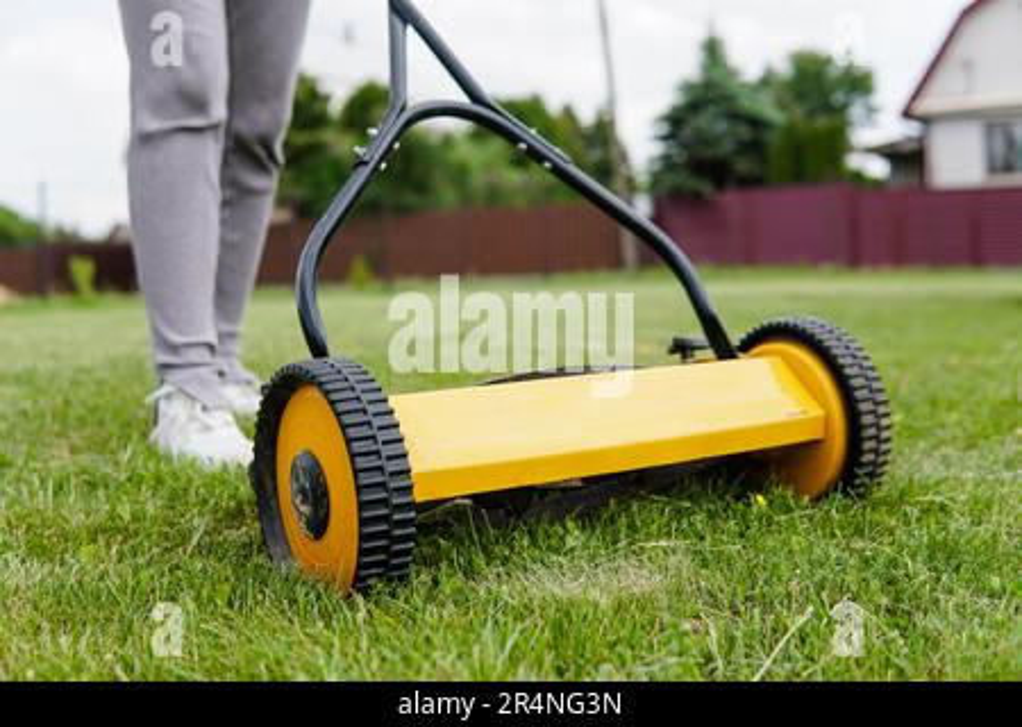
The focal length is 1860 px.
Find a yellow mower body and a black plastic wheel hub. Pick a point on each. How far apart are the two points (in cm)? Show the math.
Yellow mower body: pixel (548, 439), depth ≈ 179.5 cm
Black plastic wheel hub: pixel (310, 496), depth ≈ 176.3 cm
Difference in the image plane ≈ 23.2 cm
Depth difference = 179.5 - 176.3 = 3.2 cm
Straight-line distance = √(difference in the image plane² + depth difference²) = √(23.2² + 3.2²) = 23.4 cm
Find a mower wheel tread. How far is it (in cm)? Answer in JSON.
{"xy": [364, 460], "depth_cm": 166.5}
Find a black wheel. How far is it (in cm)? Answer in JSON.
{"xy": [332, 475], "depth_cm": 172.1}
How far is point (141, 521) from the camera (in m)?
2.05
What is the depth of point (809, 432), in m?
2.00
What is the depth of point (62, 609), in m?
1.71
